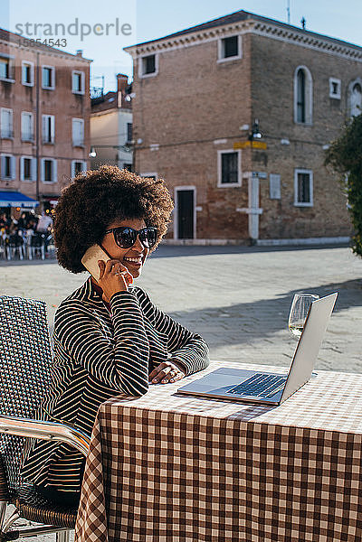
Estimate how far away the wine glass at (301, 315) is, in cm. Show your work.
Edges: (313, 294), (293, 335)
True span: about 16.6 cm
Span in the image = sqrt((313 - 293)^2 + (335 - 294)^2) = 46 px
Focal length: about 730 px
Depth = focal length * true span / span in the image = 730 * 16.6 / 46 = 263.4 cm
